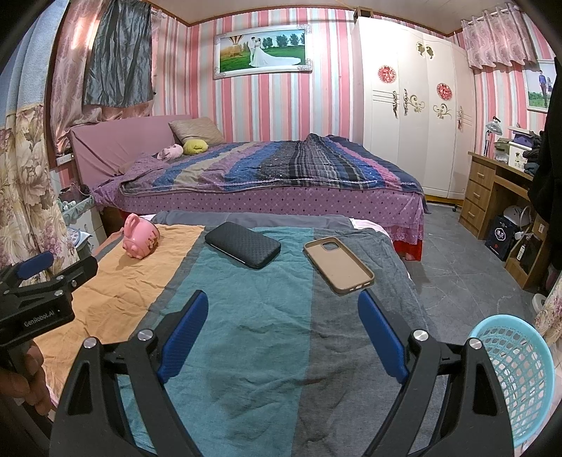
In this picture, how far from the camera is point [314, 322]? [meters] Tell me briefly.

Maybe 0.27 m.

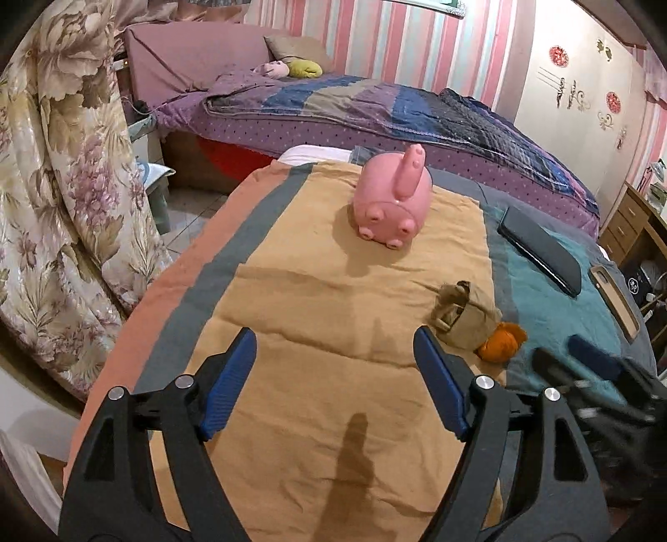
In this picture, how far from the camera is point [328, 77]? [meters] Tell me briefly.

Maybe 1.43 m.

